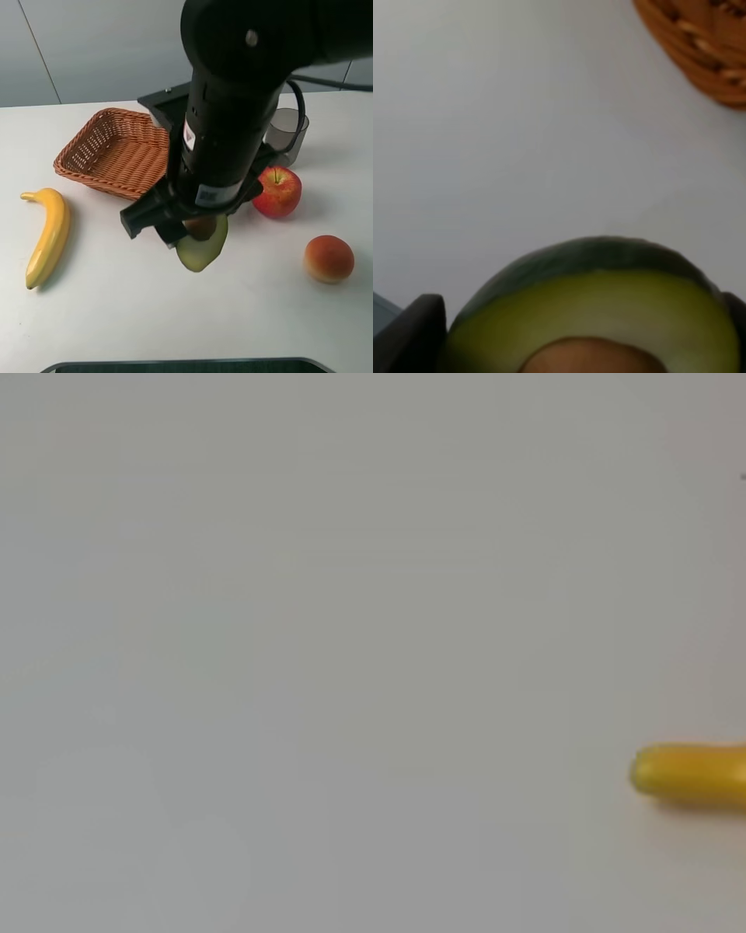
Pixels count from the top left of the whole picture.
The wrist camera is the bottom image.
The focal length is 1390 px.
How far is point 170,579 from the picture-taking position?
1.660 feet

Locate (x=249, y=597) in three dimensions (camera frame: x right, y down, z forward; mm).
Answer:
(-44, -20, 497)

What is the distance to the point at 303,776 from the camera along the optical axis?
443 mm

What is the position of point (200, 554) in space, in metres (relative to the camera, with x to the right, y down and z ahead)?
(-0.062, -0.036, 0.513)

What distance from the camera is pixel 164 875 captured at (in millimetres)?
425

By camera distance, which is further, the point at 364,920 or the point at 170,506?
the point at 170,506

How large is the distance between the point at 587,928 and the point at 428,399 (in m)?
0.244

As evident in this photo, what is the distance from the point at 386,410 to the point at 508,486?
0.220 ft

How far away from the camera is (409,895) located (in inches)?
16.14

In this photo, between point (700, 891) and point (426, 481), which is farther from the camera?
point (426, 481)

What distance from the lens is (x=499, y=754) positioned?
439mm

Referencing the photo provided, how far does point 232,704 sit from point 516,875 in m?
0.116

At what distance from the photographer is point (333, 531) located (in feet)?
1.683

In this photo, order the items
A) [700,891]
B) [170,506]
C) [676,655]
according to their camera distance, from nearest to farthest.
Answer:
[700,891] < [676,655] < [170,506]

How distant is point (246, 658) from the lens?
1.567 feet

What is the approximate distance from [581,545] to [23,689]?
199mm

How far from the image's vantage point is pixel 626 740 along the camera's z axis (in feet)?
1.438
